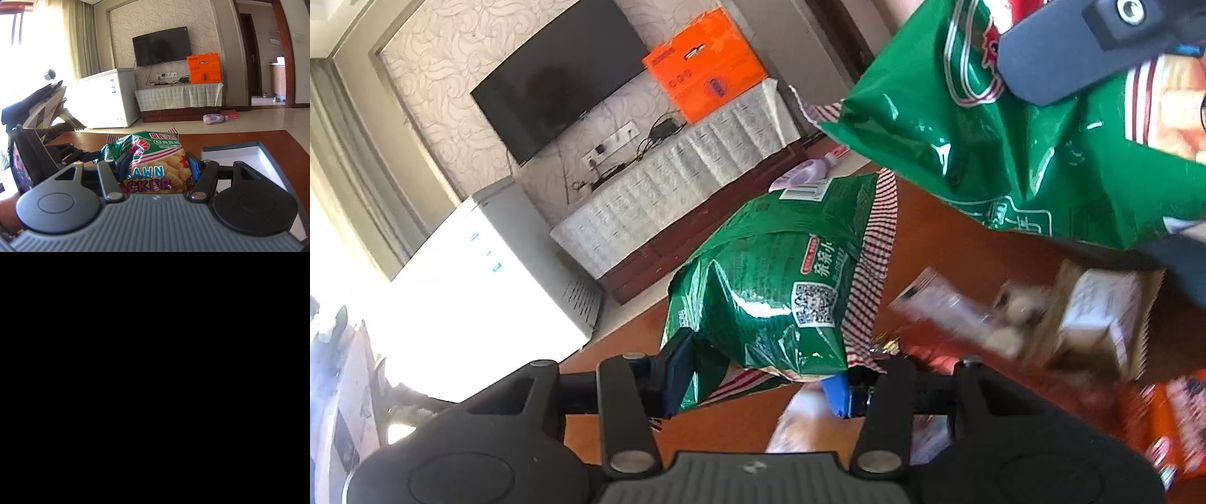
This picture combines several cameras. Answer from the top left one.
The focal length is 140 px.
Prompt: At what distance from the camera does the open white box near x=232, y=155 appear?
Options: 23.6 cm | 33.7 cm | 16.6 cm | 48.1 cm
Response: 33.7 cm

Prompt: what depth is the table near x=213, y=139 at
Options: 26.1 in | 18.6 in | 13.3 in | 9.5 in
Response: 18.6 in

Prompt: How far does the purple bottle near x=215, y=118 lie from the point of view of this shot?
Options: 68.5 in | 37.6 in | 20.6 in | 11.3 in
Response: 68.5 in

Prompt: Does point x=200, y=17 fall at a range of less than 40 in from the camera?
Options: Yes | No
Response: No

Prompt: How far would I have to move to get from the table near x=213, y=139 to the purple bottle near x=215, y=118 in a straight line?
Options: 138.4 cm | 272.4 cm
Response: 138.4 cm

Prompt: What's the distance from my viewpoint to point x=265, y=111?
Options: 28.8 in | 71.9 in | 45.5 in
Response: 71.9 in

